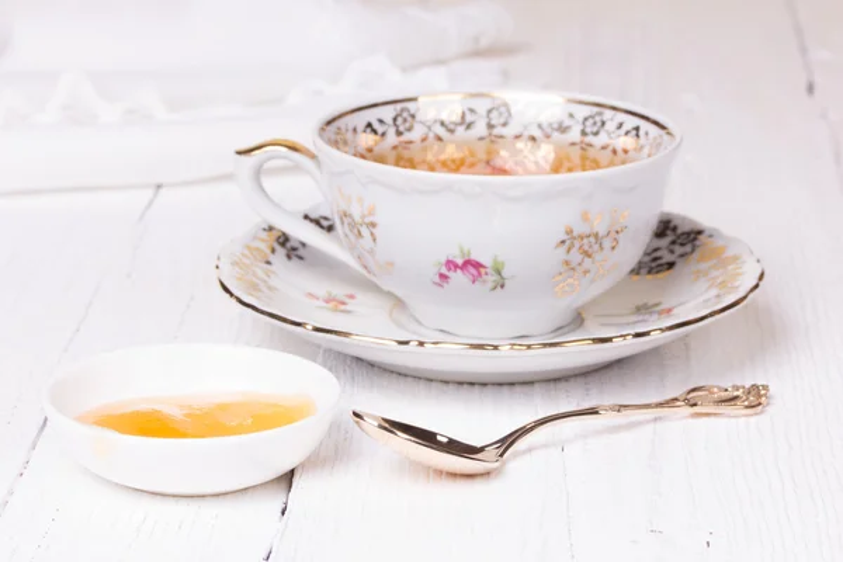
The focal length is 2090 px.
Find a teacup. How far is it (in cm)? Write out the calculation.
Pixel: (481, 203)
Edges: (245, 194), (658, 207)
Apparent size = sqrt((658 - 245)**2 + (207 - 194)**2) = 413 px
Actual size ~ 10.9 cm
Distance = focal length * actual size / apparent size = 2090 * 10.9 / 413 = 55.2 cm
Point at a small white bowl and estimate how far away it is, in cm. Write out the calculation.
Pixel: (188, 378)
Edges: (48, 417), (332, 415)
Apparent size = sqrt((332 - 48)**2 + (417 - 415)**2) = 284 px
Actual size ~ 6.6 cm
Distance = focal length * actual size / apparent size = 2090 * 6.6 / 284 = 48.6 cm
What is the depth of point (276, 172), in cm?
76.7
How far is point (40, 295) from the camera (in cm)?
62.1
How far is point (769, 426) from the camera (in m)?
0.530
